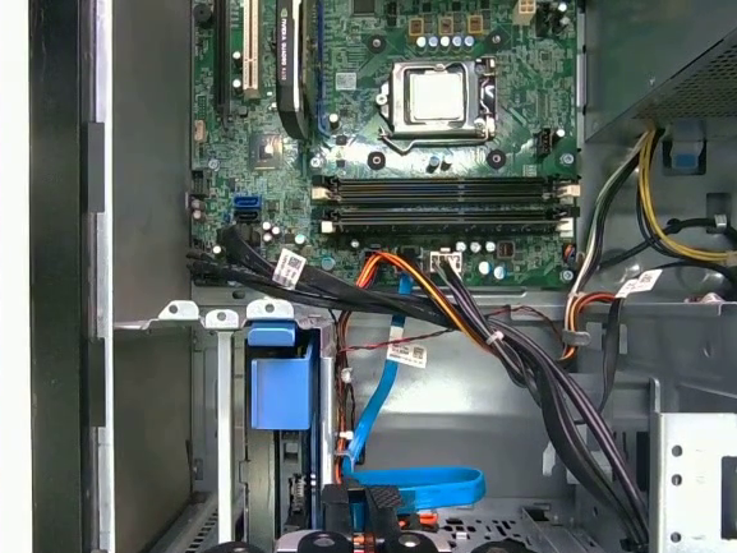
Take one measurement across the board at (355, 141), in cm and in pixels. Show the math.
True size ≈ 24.6 cm
Edge pixels: (191, 139), (574, 144)
Apparent size = √((574 - 191)² + (144 - 139)²) = 383 px
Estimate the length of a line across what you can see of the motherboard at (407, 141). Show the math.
True size ≈ 24.7 cm
Edge pixels: (192, 136), (576, 145)
Apparent size = √((576 - 192)² + (145 - 136)²) = 384 px
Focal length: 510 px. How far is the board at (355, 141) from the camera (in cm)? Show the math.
Distance = focal length · true size / apparent size = 510 · 24.6 / 383 = 32.8 cm
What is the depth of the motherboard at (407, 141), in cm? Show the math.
Distance = focal length · true size / apparent size = 510 · 24.7 / 384 = 32.8 cm
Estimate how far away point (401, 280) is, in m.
0.290
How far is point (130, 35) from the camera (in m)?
0.234
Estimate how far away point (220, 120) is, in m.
0.333
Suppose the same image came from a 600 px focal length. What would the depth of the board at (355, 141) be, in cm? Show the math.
Distance = focal length · true size / apparent size = 600 · 24.6 / 383 = 38.5 cm
